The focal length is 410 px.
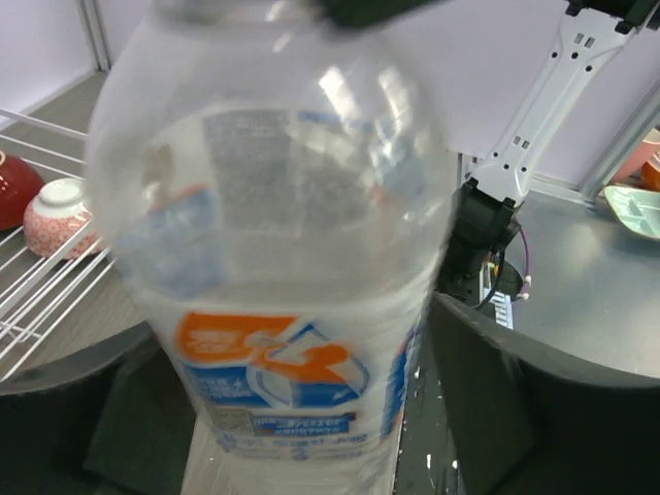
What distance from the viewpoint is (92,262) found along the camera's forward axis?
1.563 feet

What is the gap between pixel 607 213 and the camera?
29.47 inches

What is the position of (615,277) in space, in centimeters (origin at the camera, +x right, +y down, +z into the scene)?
(44.8, 4.4, 63.2)

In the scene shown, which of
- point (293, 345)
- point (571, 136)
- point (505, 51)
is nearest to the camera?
point (293, 345)

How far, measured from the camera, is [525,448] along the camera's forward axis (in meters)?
0.081

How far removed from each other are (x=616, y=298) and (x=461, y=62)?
0.447 meters

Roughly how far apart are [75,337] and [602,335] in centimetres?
65.8

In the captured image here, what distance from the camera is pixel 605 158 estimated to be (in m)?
0.716

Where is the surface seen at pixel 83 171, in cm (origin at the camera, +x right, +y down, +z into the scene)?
(-36.9, -11.6, 59.6)

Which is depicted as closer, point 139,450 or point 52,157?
point 139,450

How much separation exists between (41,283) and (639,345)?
0.761m

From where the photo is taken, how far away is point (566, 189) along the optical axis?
768mm

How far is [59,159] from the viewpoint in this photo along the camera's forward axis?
24.33 inches

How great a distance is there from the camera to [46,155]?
0.622 meters

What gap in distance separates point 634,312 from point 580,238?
15.1 centimetres

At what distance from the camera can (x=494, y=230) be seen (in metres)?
0.476

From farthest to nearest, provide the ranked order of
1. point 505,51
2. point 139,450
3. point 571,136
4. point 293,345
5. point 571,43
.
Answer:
1. point 571,136
2. point 505,51
3. point 571,43
4. point 139,450
5. point 293,345

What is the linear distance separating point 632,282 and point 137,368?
74.7cm

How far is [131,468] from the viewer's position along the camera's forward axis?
0.095 metres

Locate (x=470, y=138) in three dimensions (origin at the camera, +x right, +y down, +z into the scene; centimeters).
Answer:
(26.9, -21.3, 77.5)

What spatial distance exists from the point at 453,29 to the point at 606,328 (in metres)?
0.507

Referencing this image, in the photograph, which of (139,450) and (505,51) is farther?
(505,51)

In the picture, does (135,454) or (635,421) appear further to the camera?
(135,454)
